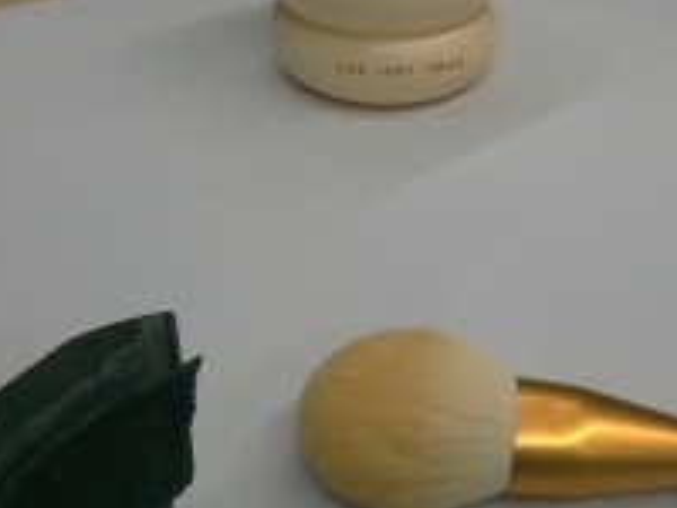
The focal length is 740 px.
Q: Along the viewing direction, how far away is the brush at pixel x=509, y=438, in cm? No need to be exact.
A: It's about 17 cm away.
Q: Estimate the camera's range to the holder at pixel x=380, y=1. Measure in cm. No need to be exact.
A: Looks like 29 cm.
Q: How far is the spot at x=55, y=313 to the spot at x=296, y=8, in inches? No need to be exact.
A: Somewhere around 6 in.
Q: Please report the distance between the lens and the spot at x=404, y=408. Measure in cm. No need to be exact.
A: The depth is 17 cm.
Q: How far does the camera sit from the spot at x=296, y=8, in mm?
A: Roughly 314 mm from the viewpoint.
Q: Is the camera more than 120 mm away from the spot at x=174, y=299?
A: yes
